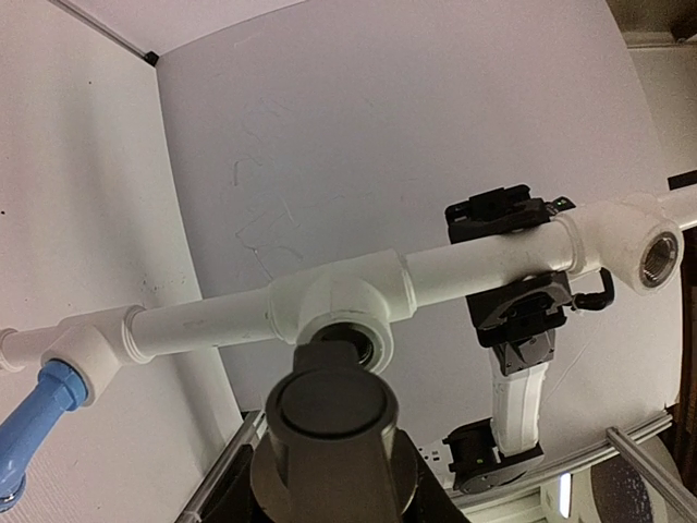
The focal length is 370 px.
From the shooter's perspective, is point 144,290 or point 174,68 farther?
point 174,68

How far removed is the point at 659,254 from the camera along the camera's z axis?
130 millimetres

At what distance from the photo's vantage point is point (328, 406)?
0.217 ft

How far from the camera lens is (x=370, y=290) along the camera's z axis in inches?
6.28

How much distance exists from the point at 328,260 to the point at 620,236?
0.519 m

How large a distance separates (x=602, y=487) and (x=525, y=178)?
344.8 cm

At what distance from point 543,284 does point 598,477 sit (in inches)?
145.62

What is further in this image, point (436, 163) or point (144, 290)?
point (436, 163)

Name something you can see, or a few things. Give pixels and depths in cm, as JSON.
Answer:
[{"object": "black faucet", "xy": [332, 420], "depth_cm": 6.4}]

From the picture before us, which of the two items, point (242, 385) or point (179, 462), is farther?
point (242, 385)

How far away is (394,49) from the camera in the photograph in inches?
23.24

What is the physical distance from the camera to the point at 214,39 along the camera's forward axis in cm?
61.7

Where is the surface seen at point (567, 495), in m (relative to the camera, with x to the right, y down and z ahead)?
(2.886, 3.028, 3.386)

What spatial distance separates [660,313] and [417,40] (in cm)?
73.5

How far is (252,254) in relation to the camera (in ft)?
2.112

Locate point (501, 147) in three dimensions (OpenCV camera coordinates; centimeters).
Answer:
(28.2, -18.7, 58.6)

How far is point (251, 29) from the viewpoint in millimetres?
610

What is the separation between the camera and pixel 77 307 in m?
0.330
